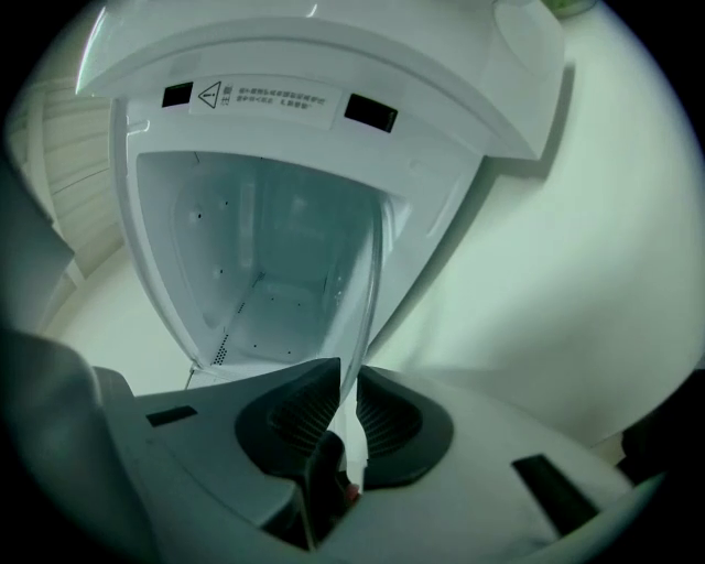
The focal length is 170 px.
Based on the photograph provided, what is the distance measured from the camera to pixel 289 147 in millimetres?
61

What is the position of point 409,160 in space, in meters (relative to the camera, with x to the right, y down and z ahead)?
(0.027, -0.057, 0.067)

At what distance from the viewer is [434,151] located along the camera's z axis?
0.208ft

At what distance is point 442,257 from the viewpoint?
120mm

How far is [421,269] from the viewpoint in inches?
4.33

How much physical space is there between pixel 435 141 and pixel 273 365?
1.085 ft

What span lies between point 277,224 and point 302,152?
28.6cm

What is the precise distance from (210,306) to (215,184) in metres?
0.176

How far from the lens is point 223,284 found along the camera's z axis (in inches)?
9.66

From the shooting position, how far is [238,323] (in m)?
0.278

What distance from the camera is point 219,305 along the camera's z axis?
0.233 m

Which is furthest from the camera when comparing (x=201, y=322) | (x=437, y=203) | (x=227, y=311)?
(x=227, y=311)

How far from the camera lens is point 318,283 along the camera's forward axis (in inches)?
16.00

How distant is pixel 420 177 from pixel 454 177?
20 mm

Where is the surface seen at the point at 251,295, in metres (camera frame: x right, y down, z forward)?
(-0.223, 0.036, 0.337)

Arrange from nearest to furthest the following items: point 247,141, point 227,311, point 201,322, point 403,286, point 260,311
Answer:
point 247,141, point 403,286, point 201,322, point 227,311, point 260,311

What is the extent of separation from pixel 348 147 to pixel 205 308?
26.1 cm

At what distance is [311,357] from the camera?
282mm

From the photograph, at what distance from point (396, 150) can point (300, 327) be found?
339 mm

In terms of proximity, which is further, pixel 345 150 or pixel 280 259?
pixel 280 259

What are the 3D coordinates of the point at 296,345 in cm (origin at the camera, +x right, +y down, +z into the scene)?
(-10.5, 12.5, 29.7)

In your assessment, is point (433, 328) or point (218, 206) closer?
point (433, 328)

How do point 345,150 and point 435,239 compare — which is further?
point 435,239
